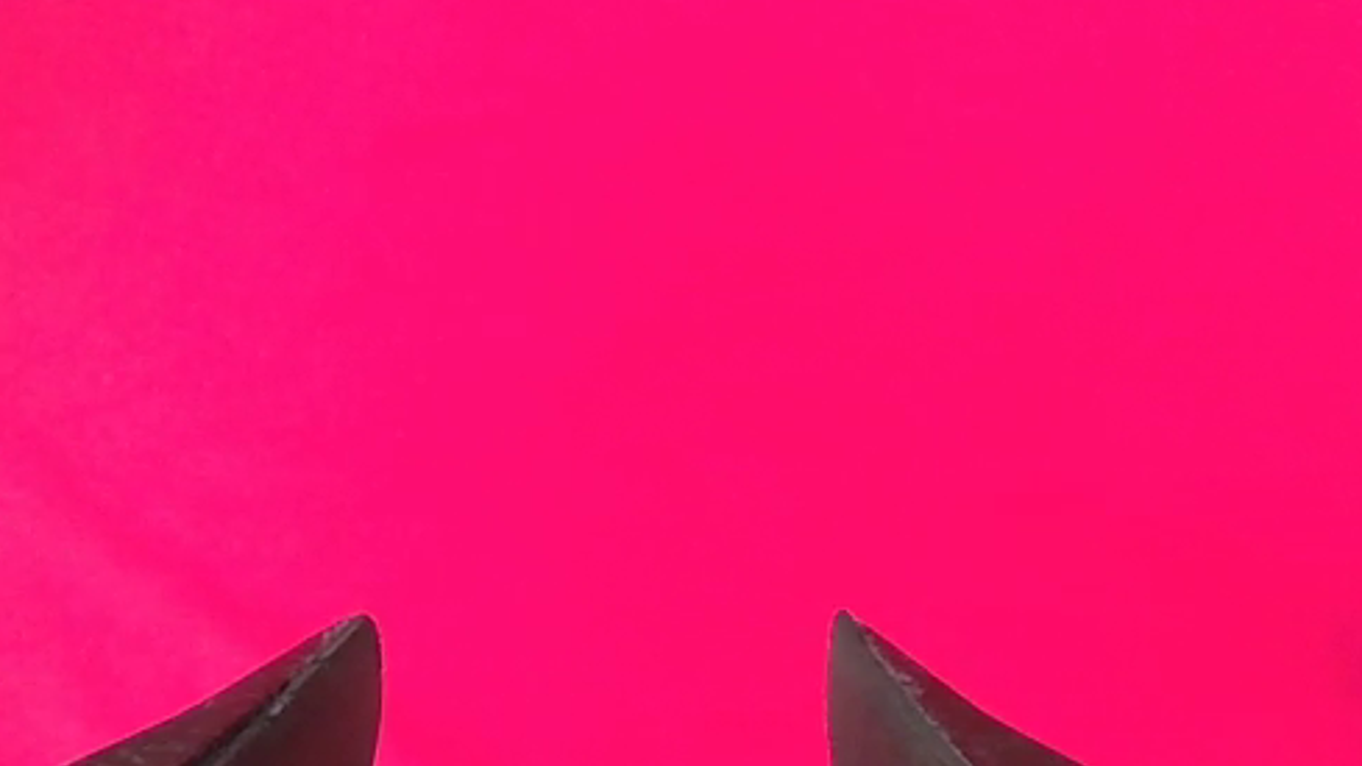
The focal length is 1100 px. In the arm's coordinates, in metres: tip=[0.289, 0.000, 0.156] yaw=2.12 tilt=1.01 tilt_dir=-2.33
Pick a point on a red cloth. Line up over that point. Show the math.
Red cloth: pixel (600, 266)
Going straight down, the gripper lands at: (841, 626)
Offset right in the image ≈ -0.069 m
Offset up in the image ≈ 0.103 m
Image right, in the arm's axes = (cos(yaw), sin(yaw)) = (cos(2.12), sin(2.12)) = (-0.522, 0.853)
Image up, in the arm's axes = (-sin(yaw), cos(yaw)) = (-0.853, -0.522)
Move = offset right · image right + offset up · image up = -0.069 · (-0.522, 0.853) + 0.103 · (-0.853, -0.522) = (-0.052, -0.113) m
New position = tip + move = (0.289, 0.000) + (-0.052, -0.113) = (0.237, -0.113) m
Distance to move = √((-0.052)² + (-0.113)²) = 0.124 m
Lined up to begin with (within 0.02 m)? 0.124 ≥ 0.02, so no
